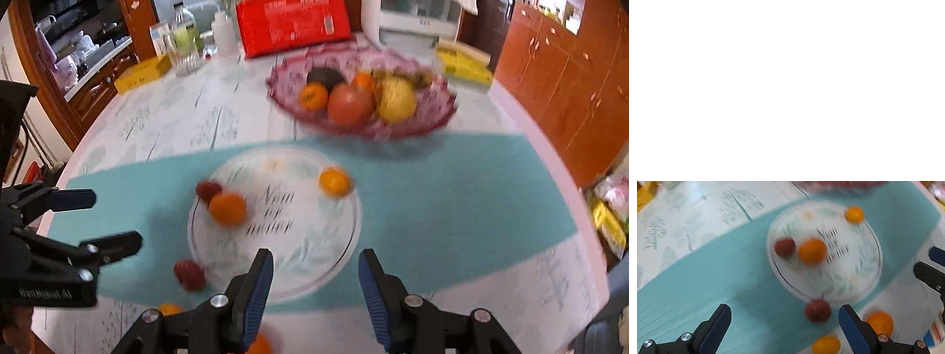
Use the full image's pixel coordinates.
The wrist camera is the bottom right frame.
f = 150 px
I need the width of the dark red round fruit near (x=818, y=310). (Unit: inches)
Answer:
1.3 in wide.
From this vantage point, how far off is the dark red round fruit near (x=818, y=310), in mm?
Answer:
Estimated at 174 mm.
